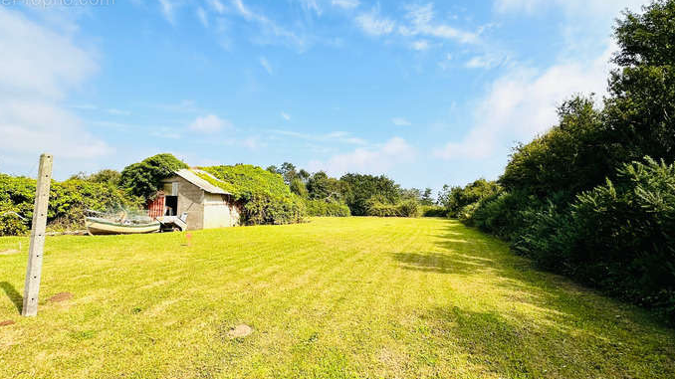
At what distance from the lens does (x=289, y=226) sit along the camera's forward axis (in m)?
21.7

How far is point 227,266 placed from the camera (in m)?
7.55

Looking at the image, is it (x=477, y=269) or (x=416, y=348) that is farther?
(x=477, y=269)

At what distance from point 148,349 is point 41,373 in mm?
879

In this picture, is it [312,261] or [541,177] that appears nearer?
[312,261]

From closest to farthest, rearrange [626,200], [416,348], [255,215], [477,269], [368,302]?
1. [416,348]
2. [368,302]
3. [626,200]
4. [477,269]
5. [255,215]

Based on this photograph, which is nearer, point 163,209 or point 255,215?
point 163,209

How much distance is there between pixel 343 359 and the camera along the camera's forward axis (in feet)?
10.6

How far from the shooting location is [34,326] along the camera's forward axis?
3.80m

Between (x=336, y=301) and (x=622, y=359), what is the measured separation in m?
3.78

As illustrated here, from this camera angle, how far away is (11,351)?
3189mm

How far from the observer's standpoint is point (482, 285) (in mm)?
6320

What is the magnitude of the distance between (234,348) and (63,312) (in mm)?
2963

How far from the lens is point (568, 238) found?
23.8 ft

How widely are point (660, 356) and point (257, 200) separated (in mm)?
21294

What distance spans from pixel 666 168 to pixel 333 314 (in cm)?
774

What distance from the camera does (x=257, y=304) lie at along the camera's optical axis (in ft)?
15.8

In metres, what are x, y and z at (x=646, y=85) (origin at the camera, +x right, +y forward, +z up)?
(9.77, 8.91, 3.30)

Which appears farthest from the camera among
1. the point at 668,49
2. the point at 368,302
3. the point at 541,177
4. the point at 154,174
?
the point at 154,174

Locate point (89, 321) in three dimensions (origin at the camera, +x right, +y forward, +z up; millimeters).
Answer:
(-3445, 3981, -1838)

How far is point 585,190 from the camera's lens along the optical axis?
10529 millimetres

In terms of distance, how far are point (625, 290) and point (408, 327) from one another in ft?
15.8

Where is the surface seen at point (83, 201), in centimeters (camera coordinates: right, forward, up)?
(-1197, 1348, -57)
